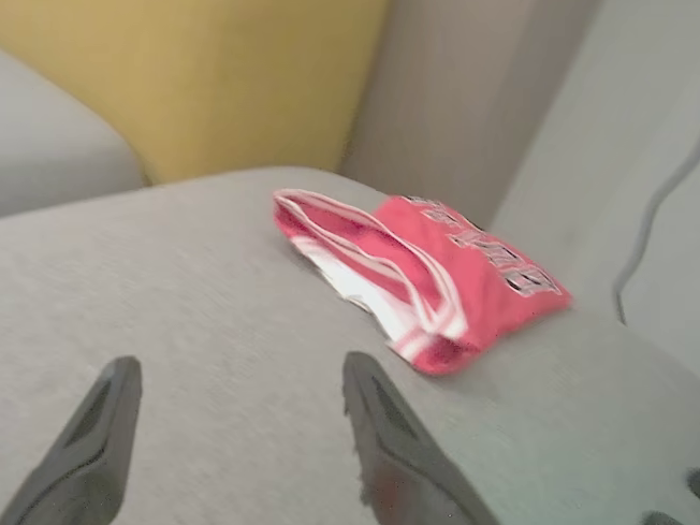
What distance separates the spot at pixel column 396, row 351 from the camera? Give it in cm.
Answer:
approx. 34.2 cm
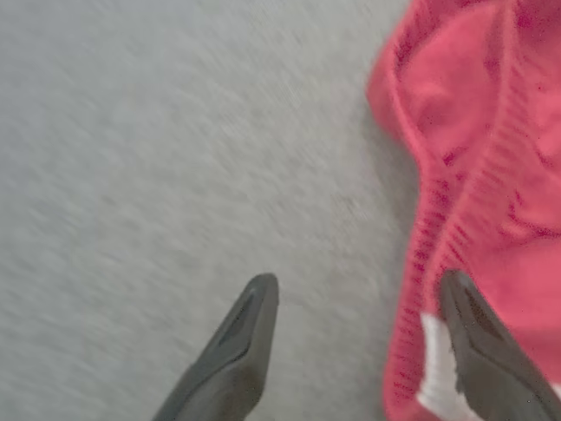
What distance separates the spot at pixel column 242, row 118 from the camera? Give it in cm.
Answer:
approx. 16.3 cm
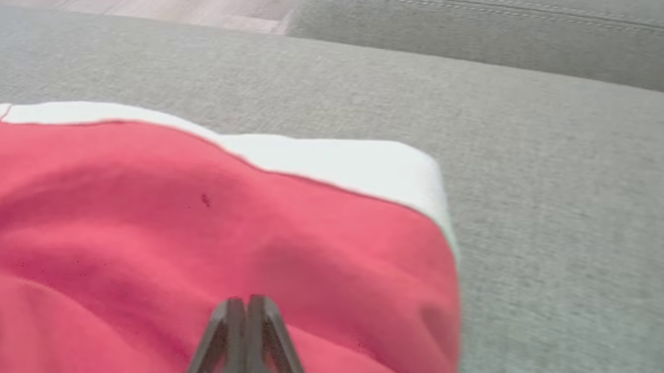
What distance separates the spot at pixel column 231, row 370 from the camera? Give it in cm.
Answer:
approx. 7.5 cm
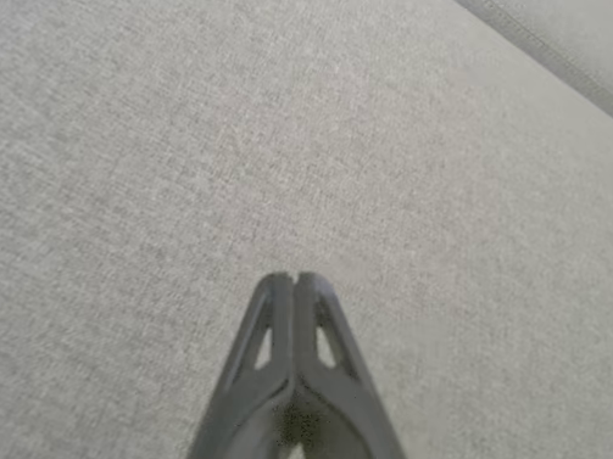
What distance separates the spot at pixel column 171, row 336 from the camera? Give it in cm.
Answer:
approx. 15.4 cm
